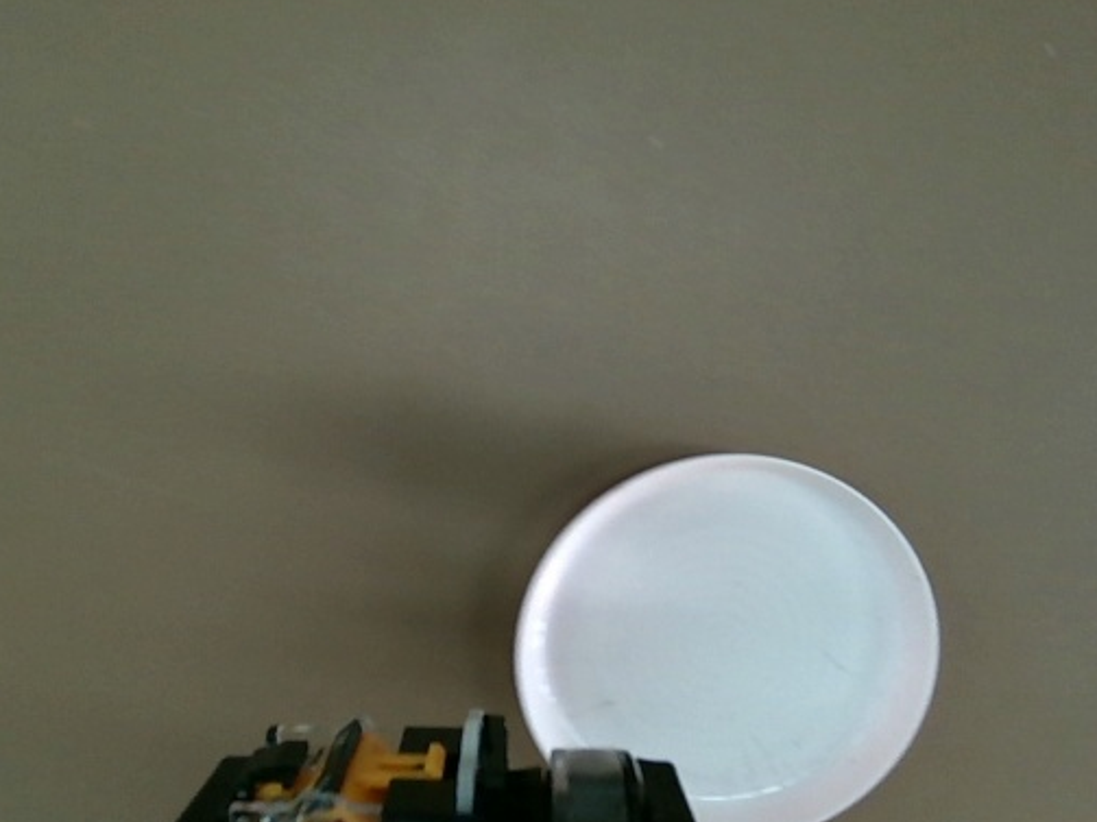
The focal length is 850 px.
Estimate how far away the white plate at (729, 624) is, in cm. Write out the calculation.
Physical size ≈ 18.5 cm
Edge pixels: (556, 539), (911, 740)
Size in the image = √((911 − 556)² + (740 − 539)²) = 408 px
Distance from the camera = focal length × physical size ÷ size in the image = 850 × 18.5 ÷ 408 = 38.5 cm
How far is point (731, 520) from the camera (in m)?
0.37
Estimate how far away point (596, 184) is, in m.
0.35
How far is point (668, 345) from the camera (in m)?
0.36
